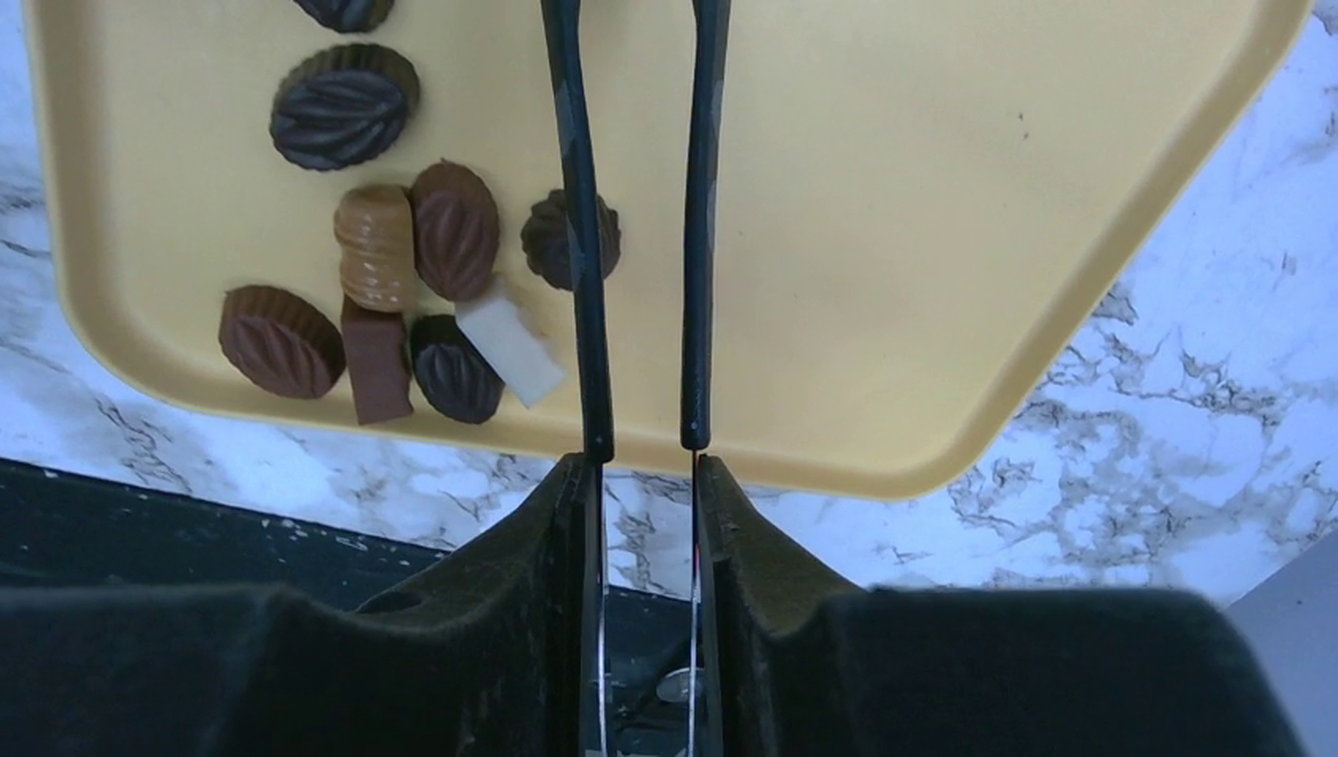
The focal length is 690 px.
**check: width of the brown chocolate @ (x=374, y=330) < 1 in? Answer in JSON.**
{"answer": true}

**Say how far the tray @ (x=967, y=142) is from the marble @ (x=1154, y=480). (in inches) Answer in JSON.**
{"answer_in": 10}

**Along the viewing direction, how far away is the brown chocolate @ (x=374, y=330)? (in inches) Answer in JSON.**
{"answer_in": 7}

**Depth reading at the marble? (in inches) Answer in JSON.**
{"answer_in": 14}

